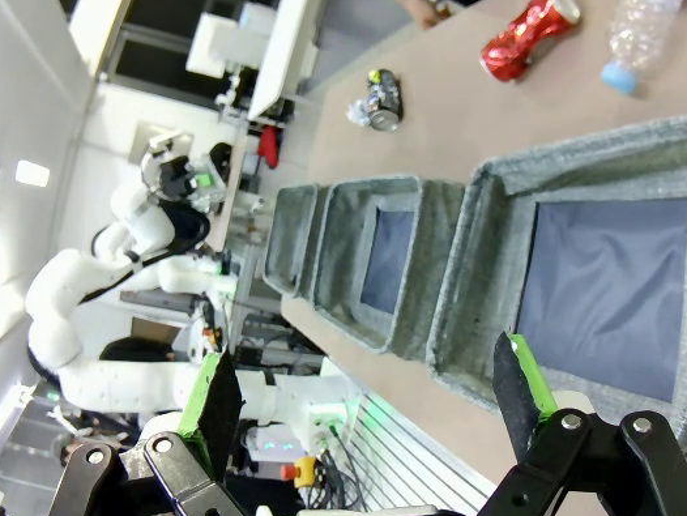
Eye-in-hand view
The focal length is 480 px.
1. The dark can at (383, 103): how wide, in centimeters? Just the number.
6.3
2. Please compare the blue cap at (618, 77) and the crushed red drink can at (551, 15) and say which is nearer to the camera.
blue cap
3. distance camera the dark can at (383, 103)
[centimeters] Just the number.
79.5
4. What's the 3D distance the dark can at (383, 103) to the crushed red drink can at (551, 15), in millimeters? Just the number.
394
